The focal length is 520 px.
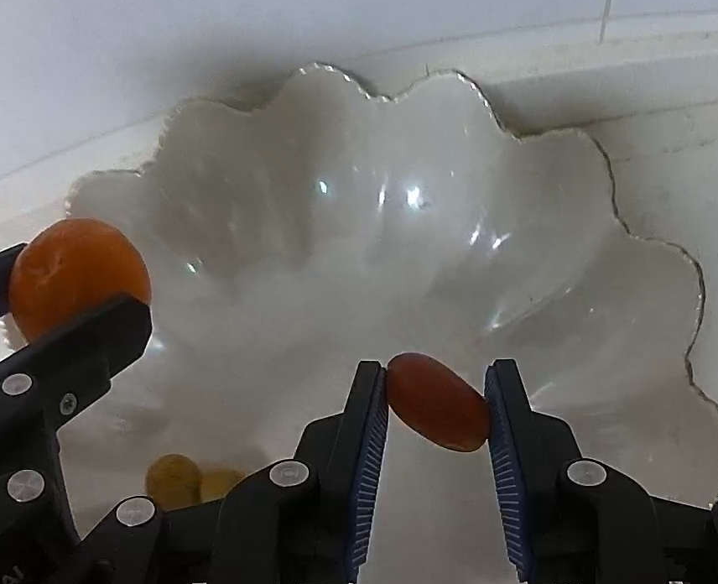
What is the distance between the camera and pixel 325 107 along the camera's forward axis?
221 mm

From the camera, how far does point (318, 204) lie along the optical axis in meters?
0.241

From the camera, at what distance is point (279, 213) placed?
244mm

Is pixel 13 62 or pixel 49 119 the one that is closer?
pixel 13 62

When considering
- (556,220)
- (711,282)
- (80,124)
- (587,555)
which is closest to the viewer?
(587,555)

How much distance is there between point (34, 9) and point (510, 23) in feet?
0.741

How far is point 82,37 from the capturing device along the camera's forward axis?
19.1 centimetres

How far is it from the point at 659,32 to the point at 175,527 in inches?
11.76

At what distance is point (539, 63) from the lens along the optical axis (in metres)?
0.231

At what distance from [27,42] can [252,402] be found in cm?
19.9

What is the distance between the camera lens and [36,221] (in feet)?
0.901

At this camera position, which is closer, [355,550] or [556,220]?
[355,550]

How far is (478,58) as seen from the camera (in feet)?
0.763

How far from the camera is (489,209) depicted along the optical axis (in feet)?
0.681

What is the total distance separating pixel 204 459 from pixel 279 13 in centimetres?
19.9

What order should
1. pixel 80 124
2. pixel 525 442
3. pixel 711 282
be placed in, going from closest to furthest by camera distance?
pixel 525 442
pixel 711 282
pixel 80 124

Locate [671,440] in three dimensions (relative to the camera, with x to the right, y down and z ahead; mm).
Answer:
(97, 51, 139)

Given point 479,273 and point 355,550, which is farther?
point 479,273

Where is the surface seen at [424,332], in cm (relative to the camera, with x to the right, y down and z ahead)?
(2.8, 1.8, 22.5)

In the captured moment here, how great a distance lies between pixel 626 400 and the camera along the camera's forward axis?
161mm

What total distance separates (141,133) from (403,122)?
142 mm

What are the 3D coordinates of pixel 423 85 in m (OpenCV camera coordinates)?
(0.026, -0.087, 0.205)

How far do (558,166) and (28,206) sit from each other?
29.4 cm
